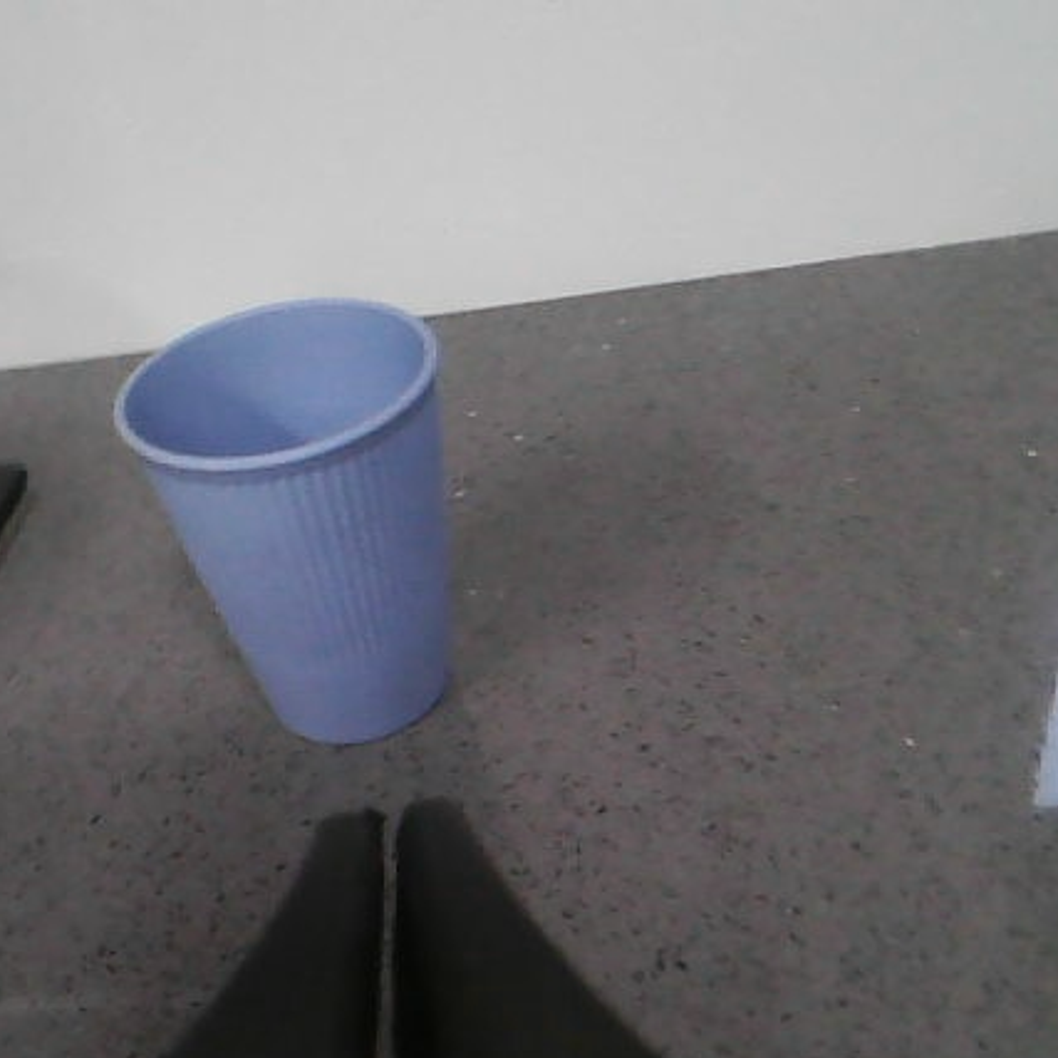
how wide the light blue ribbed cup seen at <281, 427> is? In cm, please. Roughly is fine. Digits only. 7
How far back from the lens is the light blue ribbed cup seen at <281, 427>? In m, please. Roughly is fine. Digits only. 0.35
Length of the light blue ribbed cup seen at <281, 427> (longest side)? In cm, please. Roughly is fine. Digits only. 12
